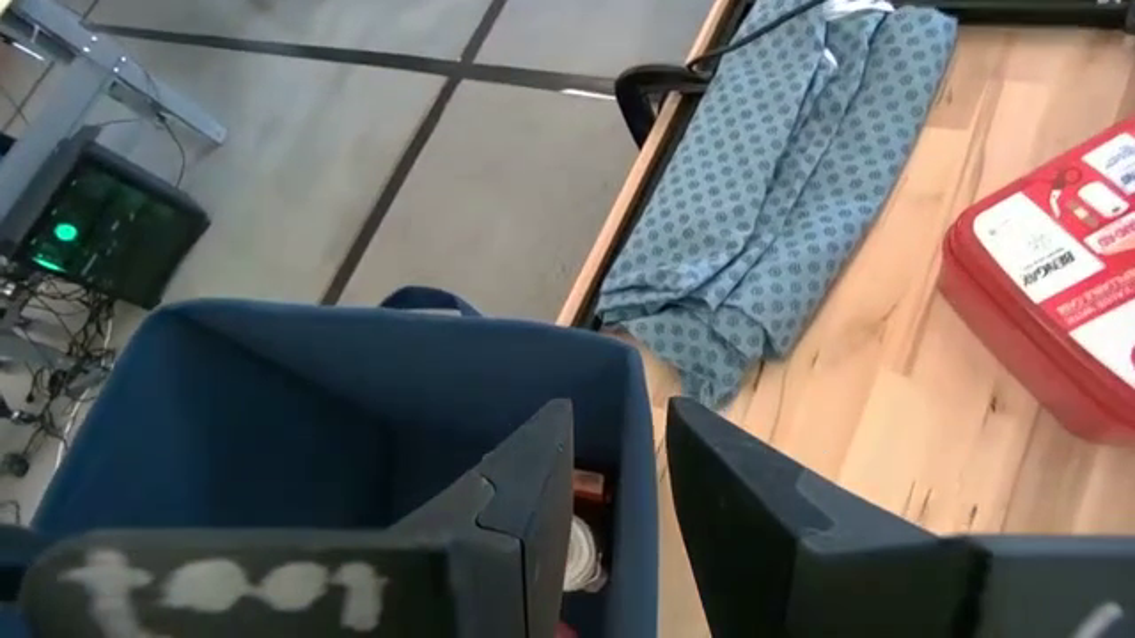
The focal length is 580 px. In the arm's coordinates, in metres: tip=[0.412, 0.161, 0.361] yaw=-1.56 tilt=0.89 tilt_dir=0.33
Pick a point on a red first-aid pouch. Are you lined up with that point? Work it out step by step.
Red first-aid pouch: at (1038, 247)
Where the gripper would land if lowered vertically: (775, 568)
Offset right in the picture ~ 0.185 m
Offset up in the picture ~ 0.163 m
Picture right, in the arm's axes = (cos(yaw), sin(yaw)) = (cos(-1.56), sin(-1.56)) = (0.011, -1.000)
Picture up, in the arm's axes = (-sin(yaw), cos(yaw)) = (1.000, 0.011)
Move = offset right * picture right + offset up * picture up = 0.185 * (0.011, -1.000) + 0.163 * (1.000, 0.011) = (0.165, -0.183) m
New position = tip + move = (0.412, 0.161) + (0.165, -0.183) = (0.577, -0.022) m
Distance to move = sqrt(0.165**2 + (-0.183)**2) = 0.246 m
Lined up (within 0.02 m)? 0.246 >= 0.02, so no
